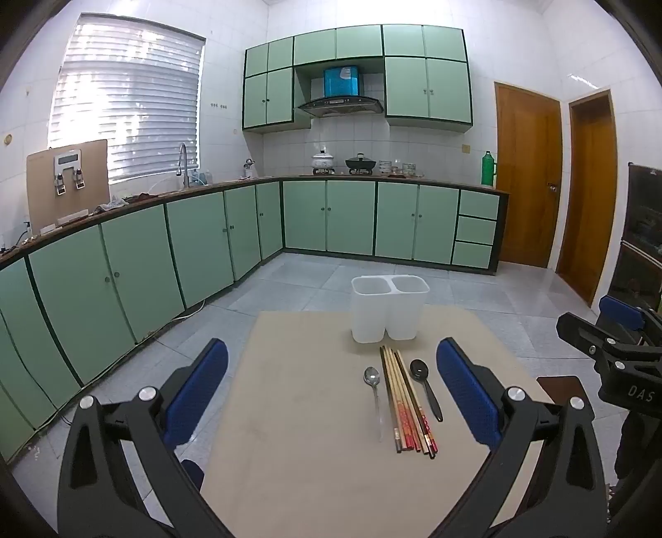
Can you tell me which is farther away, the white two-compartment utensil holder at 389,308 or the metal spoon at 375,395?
The white two-compartment utensil holder

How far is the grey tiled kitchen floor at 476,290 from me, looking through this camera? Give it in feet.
About 5.9 ft

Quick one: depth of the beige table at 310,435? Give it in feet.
About 1.0 ft

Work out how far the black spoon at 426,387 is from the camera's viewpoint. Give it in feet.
About 1.3 ft

